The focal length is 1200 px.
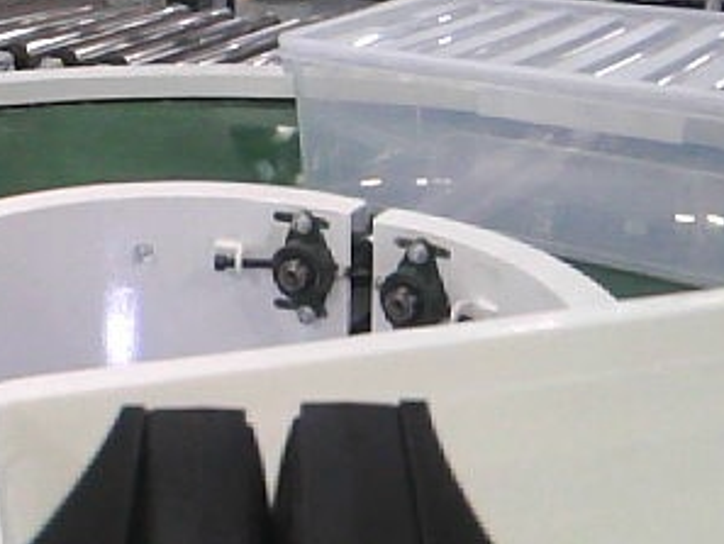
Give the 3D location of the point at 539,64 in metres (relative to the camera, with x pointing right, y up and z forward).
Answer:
(0.167, 0.196, 1.144)

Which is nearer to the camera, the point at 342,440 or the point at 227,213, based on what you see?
the point at 342,440

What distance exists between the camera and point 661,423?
470 mm

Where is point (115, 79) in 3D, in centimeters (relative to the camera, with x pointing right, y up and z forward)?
(-35.6, 27.7, 170.5)

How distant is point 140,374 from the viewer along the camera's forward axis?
402 mm

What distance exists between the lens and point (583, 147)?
1083mm

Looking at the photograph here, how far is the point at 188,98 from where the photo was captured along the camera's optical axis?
1717mm

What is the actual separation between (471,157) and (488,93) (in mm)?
71

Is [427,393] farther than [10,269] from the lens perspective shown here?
No

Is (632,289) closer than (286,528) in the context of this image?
No

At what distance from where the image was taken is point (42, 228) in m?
1.134

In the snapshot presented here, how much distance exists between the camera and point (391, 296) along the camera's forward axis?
1105 mm

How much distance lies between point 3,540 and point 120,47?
2028 mm

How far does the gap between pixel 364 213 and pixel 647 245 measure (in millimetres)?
254

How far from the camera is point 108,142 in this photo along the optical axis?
1.475 m

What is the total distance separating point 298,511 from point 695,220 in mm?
997

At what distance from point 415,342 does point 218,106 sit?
127.6 cm

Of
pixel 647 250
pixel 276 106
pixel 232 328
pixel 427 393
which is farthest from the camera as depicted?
pixel 276 106

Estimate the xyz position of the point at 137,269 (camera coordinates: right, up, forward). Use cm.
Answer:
(-22.3, 0.2, 118.6)

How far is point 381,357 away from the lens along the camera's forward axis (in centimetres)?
42.2

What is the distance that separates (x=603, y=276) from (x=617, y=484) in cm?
63.8

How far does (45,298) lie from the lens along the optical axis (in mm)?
1146

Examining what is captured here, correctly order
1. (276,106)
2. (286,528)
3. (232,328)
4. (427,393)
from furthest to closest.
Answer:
(276,106) → (232,328) → (427,393) → (286,528)
